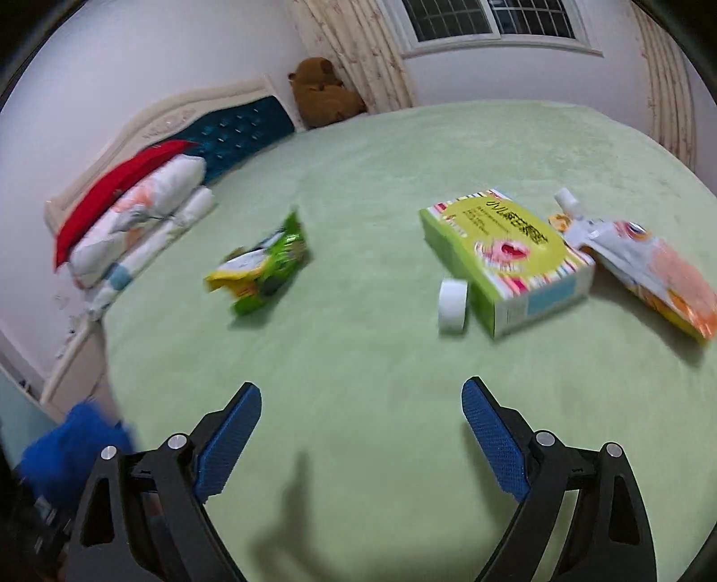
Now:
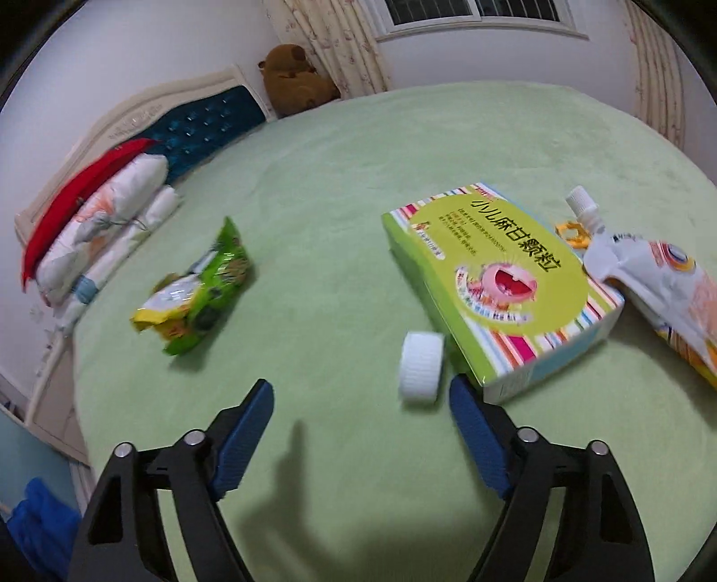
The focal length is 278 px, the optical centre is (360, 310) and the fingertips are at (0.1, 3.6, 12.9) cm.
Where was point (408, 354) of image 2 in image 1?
[443, 295]
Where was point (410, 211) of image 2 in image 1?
[441, 208]
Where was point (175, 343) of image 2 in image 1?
[242, 302]
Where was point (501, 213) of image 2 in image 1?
[507, 209]
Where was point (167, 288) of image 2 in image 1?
[238, 258]
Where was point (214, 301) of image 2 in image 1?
[279, 271]
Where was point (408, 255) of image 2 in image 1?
[441, 235]
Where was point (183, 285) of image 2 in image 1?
[253, 256]
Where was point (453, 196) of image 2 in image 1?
[473, 198]
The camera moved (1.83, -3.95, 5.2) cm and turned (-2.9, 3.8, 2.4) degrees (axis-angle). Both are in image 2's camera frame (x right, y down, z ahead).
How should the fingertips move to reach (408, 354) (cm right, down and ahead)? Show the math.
Match in image 1: (443, 295)
Lens distortion: small
With the camera's turn undone = (443, 295) rotated by (2.9, -3.8, -2.4) degrees = (423, 278)
Shift in y = 278 - 354 = -76 px
Pixels from centre = 278 - 310 = -32 px
Depth = (focal length × move down - pixels from centre × move ahead) / shift = (278 × (-3.95) - (-32) × 5.2) / (-76) = (-1098.1 - (-166.4)) / (-76) = -931.7 / (-76) = 12.3 cm
Right of the camera = (x - centre x) × depth / focal length = (408 - 360) × 12.3 / 278 = 2.1 cm
Down from the camera = (y - centre y) × depth / focal length = (354 - 310) × 12.3 / 278 = 1.9 cm
Offset = (right, down, depth) - fingertips = (2.1, 1.9, 12.3) - (0.1, 3.6, 12.9) = (2.0, -1.7, -0.6) cm
Would closing now pinch that exact spot? maybe
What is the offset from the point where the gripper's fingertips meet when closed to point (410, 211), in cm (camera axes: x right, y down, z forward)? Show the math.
Match in image 1: (441, 208)
Lens distortion: too large to triangulate
Depth ≈ 17.7 cm
Right of the camera ≈ 3.4 cm
Down from the camera ≈ -6.7 cm
Offset = (right, down, depth) - fingertips = (3.4, -6.7, 17.7) - (0.1, 3.6, 12.9) = (3.3, -10.3, 4.8) cm
Would closing now pinch that exact spot? no
